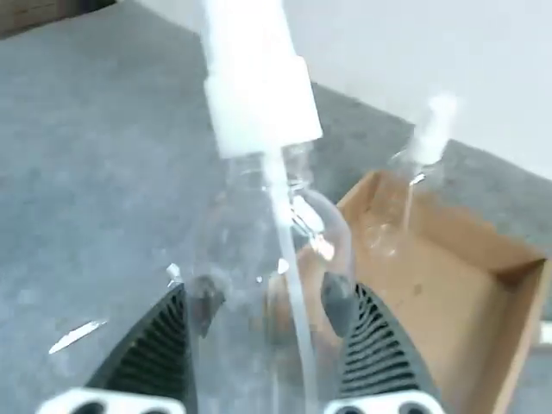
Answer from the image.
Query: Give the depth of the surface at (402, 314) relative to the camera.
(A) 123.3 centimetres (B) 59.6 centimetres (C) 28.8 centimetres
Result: (C)
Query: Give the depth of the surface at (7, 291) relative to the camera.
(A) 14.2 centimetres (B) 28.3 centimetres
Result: (B)
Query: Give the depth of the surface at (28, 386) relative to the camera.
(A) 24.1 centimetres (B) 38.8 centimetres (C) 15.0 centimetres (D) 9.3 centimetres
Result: (A)
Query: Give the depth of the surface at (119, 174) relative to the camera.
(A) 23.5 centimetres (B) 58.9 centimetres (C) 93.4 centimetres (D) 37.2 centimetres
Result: (D)
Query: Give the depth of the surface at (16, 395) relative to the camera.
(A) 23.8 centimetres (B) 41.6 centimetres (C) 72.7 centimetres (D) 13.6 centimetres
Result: (A)
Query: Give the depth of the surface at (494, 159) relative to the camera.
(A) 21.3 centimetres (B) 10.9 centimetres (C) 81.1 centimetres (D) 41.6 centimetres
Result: (D)
